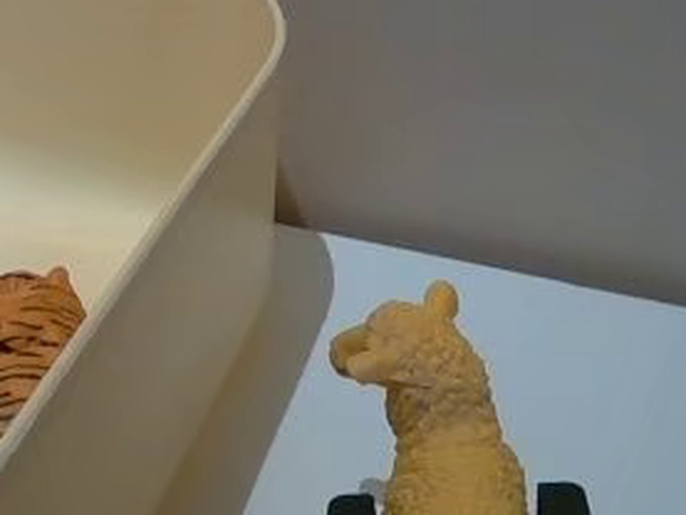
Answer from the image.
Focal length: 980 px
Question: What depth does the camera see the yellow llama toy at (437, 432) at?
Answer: 15.9 centimeters.

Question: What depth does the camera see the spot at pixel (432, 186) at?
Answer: 27.2 centimeters.

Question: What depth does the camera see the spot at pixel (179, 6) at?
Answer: 24.0 centimeters.

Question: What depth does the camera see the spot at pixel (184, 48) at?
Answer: 24.6 centimeters.

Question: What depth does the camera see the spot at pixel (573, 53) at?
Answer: 23.2 centimeters.

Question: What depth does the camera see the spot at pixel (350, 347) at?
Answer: 16.5 centimeters.

